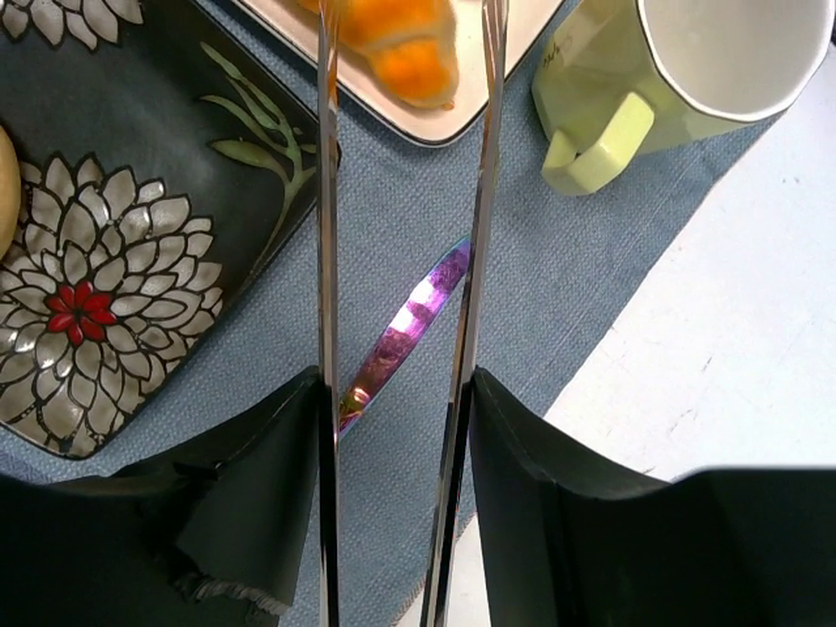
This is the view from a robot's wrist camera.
Question: If the croissant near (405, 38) were moved halfway toward the light green mug, would it then be left of the light green mug in the camera's view?
Answer: Yes.

Question: If the croissant were exchanged with the light green mug, would the croissant have to travel leftward in the camera's view?
Answer: No.

Question: Poking the plate near (166, 150) so it moves away from the image's vertical centre line: right or left side?
Answer: Right.

